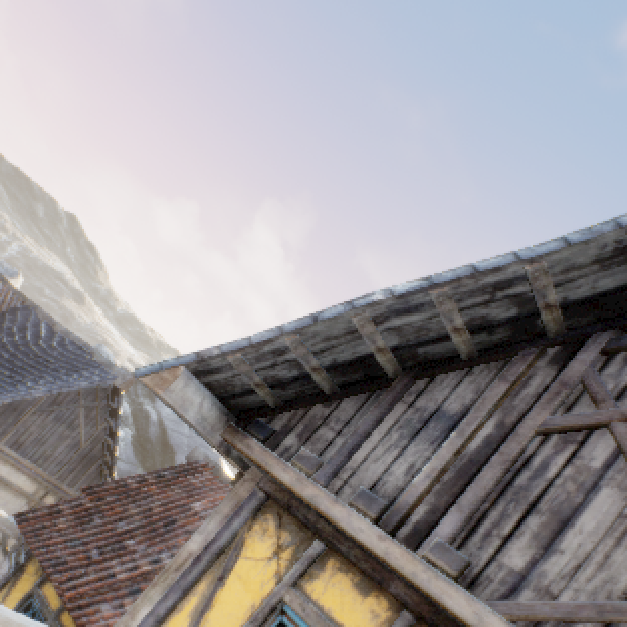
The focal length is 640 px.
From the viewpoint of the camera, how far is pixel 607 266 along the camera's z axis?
135 inches

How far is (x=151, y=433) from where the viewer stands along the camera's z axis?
33.5 meters

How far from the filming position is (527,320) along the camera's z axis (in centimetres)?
375

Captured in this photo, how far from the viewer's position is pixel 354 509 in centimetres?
357

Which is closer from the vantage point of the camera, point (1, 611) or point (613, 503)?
point (613, 503)

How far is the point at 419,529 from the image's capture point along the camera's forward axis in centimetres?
334

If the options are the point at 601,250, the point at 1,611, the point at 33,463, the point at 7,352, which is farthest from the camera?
the point at 7,352

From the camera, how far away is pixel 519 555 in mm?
2990

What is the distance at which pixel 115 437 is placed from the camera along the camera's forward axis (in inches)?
595

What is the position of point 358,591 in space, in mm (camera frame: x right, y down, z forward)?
(267, 1634, 3519)

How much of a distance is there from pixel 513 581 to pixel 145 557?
308 inches

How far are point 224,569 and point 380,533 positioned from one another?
1.30 meters

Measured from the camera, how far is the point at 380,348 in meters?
4.00

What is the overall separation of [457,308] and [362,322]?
544 mm

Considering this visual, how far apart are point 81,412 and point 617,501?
546 inches

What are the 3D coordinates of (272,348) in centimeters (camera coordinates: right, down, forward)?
(-26, 26, 412)

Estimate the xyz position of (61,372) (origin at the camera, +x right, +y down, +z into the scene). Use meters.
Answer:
(-5.90, 1.49, 14.92)

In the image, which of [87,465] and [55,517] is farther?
[87,465]

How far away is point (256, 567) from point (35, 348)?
46.2 feet

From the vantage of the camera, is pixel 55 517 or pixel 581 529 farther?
pixel 55 517

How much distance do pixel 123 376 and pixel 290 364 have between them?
11.4 m

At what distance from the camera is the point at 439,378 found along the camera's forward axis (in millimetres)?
4028

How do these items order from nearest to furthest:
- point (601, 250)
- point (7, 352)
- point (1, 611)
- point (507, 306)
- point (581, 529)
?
point (581, 529) → point (601, 250) → point (507, 306) → point (1, 611) → point (7, 352)
